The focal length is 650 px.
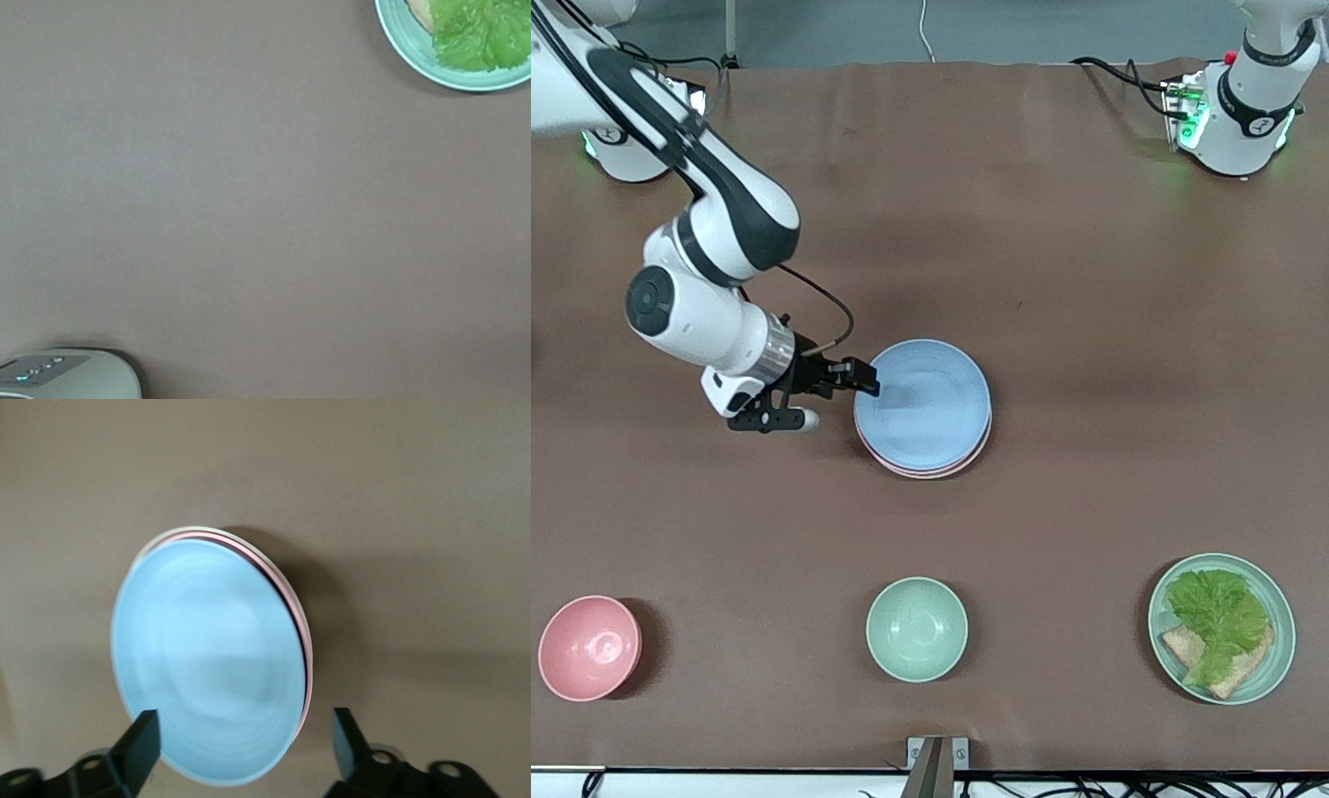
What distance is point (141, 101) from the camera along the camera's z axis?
68.6 centimetres

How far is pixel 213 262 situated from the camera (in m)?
0.672

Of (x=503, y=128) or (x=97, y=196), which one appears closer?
(x=503, y=128)

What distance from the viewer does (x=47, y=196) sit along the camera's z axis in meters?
0.702

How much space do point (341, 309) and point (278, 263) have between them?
0.255ft

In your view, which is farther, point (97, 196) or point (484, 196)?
point (97, 196)

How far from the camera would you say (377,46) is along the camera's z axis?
0.647 meters

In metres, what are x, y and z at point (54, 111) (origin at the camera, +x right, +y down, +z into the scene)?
(-0.207, -0.085, 0.701)

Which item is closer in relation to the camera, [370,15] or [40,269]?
[370,15]

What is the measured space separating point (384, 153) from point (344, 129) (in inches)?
1.81

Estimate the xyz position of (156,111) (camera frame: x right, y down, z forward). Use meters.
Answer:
(-0.105, -0.085, 0.683)

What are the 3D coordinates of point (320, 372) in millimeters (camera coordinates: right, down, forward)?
(56, 178, 652)

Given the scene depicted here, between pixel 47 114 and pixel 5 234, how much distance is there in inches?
5.08

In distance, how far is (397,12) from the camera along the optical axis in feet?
2.069

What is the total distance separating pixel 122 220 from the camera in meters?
0.688

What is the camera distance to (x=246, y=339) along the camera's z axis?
2.182 feet

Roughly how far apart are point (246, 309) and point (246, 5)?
300 millimetres

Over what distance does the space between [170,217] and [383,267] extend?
221 millimetres

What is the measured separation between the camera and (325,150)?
65.4cm

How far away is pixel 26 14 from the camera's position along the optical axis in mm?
706

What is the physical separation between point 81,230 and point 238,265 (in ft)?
0.541
